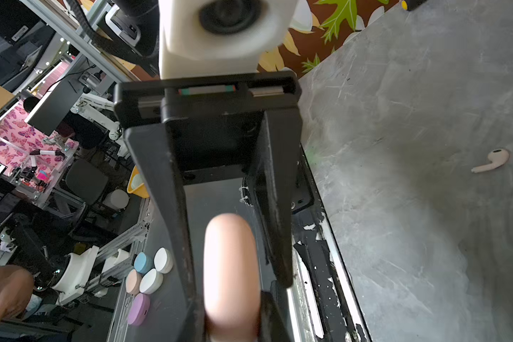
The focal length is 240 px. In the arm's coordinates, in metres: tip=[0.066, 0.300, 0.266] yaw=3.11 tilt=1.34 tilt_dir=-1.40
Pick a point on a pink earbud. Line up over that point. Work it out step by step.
Pink earbud: pixel (493, 160)
Spot straight below the gripper: below the picture
Gap right in the picture ≈ 0.175 m
Gap up in the picture ≈ 0.169 m
Picture right, in the arm's axes = (cos(yaw), sin(yaw)) = (cos(3.11), sin(3.11)) = (-1.000, 0.032)
Picture up, in the arm's axes = (-sin(yaw), cos(yaw)) = (-0.032, -1.000)
Move = gap right × picture right + gap up × picture up = 0.175 × (-1.000, 0.032) + 0.169 × (-0.032, -1.000) = (-0.180, -0.163) m
Target = tip + move = (0.066, 0.300) + (-0.180, -0.163) = (-0.114, 0.137) m
Distance to move = √((-0.180)² + (-0.163)²) = 0.243 m
Lined up before the move (within 0.02 m)? 0.243 ≥ 0.02, so no
